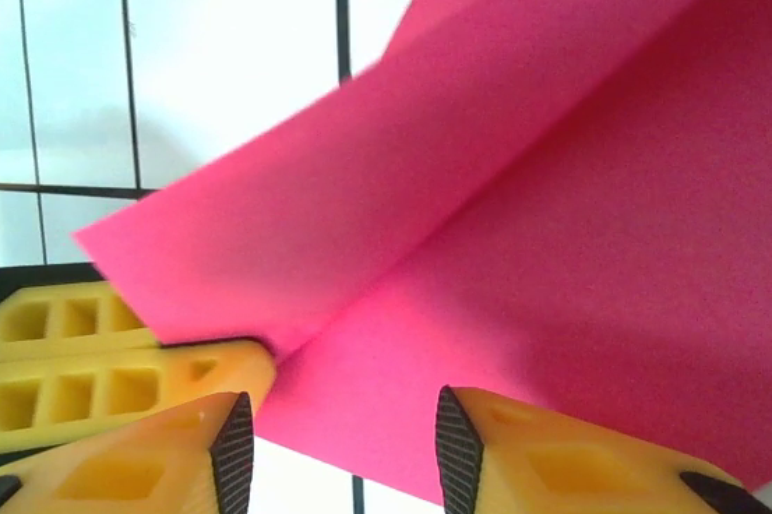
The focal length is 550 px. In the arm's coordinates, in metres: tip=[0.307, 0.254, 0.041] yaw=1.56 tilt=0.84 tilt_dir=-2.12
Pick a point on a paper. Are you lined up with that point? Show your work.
Paper: pixel (602, 289)
Going straight down, the gripper lands at: (439, 374)
Offset right in the picture ≈ 0.032 m
Offset up in the picture ≈ 0.021 m
Picture right, in the arm's axes = (cos(yaw), sin(yaw)) = (cos(1.56), sin(1.56)) = (0.011, 1.000)
Picture up, in the arm's axes = (-sin(yaw), cos(yaw)) = (-1.000, 0.011)
Move = offset right · picture right + offset up · picture up = 0.032 · (0.011, 1.000) + 0.021 · (-1.000, 0.011) = (-0.021, 0.032) m
New position = tip + move = (0.307, 0.254) + (-0.021, 0.032) = (0.286, 0.286) m
Distance to move = √((-0.021)² + 0.032²) = 0.038 m
Lined up (within 0.02 m)? 0.038 ≥ 0.02, so no
